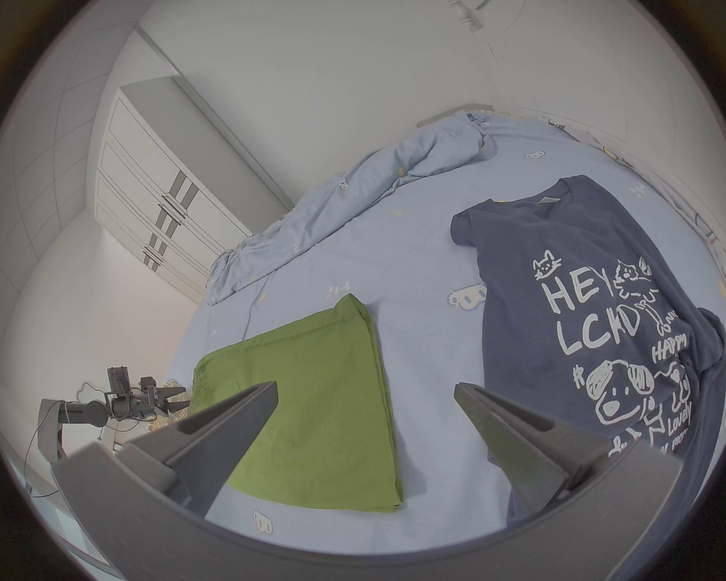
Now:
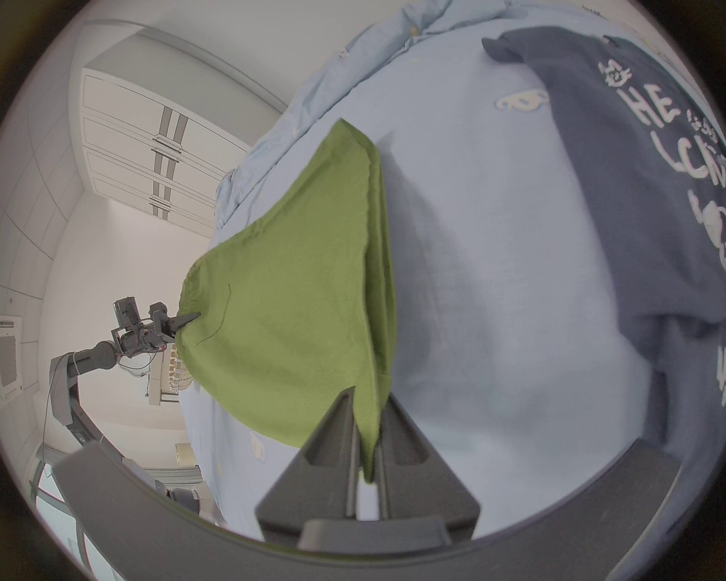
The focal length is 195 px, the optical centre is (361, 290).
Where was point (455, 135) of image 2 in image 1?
[417, 324]
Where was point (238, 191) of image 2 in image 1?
[236, 280]
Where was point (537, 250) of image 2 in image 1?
[451, 417]
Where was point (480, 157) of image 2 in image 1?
[430, 348]
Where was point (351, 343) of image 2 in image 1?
[349, 459]
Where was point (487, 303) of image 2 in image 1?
[422, 443]
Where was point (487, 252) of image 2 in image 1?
[425, 416]
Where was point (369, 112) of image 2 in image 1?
[360, 265]
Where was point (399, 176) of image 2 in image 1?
[379, 349]
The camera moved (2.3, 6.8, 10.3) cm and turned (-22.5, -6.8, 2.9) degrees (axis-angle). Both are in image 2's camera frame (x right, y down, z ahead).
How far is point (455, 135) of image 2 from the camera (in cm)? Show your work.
In image 1: (417, 324)
Lens distortion: too large to triangulate
Depth ~ 12.1 cm
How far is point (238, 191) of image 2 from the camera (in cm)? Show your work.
In image 1: (236, 280)
Lens distortion: too large to triangulate
Depth ~ 60.6 cm
